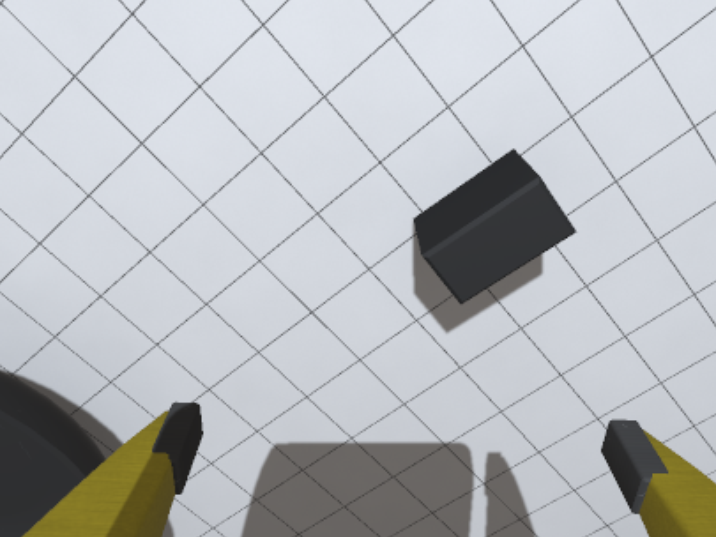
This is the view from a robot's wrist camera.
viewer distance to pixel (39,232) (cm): 20.3
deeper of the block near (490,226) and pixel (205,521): pixel (205,521)
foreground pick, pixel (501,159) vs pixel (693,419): pixel (501,159)
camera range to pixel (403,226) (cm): 20.2
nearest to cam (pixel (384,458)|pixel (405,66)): pixel (405,66)
